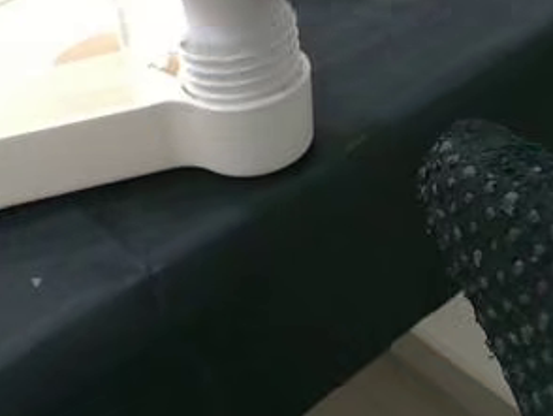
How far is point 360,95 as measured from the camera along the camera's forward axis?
350 mm

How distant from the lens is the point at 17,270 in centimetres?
29.3

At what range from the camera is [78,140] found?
0.305m

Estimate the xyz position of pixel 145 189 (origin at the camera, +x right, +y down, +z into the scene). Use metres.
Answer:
(-0.056, -0.008, 0.324)

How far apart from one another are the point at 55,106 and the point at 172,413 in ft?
0.448

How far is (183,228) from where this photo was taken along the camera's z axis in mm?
305

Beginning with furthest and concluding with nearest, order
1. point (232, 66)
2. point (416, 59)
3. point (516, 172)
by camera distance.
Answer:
point (416, 59) > point (232, 66) > point (516, 172)

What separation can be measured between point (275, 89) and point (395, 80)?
85 millimetres

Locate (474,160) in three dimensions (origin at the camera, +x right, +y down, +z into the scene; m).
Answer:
(0.024, -0.006, 0.096)

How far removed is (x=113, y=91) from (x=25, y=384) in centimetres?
12.6

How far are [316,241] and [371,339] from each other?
0.223 feet

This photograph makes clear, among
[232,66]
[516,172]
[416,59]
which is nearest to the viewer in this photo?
[516,172]

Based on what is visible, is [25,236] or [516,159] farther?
[25,236]

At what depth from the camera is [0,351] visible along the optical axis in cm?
26.9

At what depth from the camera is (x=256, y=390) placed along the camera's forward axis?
0.337 meters

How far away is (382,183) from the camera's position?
13.33 inches

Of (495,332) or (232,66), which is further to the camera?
(232,66)

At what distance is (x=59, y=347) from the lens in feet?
0.907

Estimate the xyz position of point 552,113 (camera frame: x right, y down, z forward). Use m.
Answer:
(0.135, -0.048, 0.398)

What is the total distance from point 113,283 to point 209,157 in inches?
2.56

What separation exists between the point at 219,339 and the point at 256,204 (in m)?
0.056

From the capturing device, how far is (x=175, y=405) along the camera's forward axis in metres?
0.313
